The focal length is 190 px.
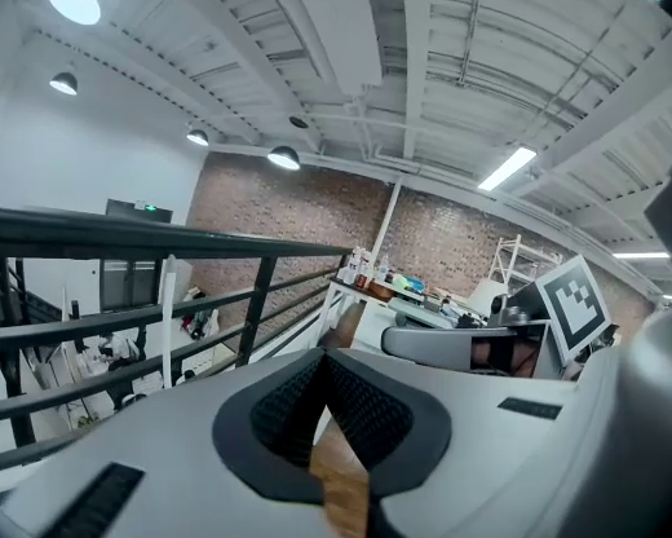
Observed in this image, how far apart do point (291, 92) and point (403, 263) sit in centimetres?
361.9

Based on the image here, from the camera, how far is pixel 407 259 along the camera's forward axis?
363.7 cm

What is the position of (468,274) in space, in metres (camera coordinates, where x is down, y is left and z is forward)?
(0.159, -2.547, 3.381)

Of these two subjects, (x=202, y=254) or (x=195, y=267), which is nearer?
(x=202, y=254)

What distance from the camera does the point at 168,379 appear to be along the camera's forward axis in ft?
1.288

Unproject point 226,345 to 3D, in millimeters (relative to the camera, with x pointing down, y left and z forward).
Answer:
(1405, 1911, 3107)

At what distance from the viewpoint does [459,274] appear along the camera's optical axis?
3.421 metres

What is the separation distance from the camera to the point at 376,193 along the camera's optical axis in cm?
373.6

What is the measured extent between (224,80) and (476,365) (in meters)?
4.440

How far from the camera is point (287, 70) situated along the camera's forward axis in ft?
6.121

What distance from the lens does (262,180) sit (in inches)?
175.16

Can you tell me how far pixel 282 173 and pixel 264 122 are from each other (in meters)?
1.346

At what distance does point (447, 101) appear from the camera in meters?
1.717

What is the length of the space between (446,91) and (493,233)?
2797mm

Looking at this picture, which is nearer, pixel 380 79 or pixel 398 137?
pixel 380 79

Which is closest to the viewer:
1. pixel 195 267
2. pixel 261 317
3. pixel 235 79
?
pixel 261 317

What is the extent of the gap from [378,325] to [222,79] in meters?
4.327

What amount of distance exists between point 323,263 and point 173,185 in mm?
5007

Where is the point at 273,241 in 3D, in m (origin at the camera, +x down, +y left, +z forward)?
(-0.115, 0.265, 0.790)

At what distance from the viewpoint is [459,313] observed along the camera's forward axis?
1.786 metres

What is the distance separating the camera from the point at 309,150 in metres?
4.205

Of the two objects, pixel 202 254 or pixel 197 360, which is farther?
pixel 197 360

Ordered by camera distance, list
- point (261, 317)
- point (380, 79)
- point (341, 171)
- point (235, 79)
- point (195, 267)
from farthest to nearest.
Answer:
point (195, 267) → point (341, 171) → point (235, 79) → point (380, 79) → point (261, 317)
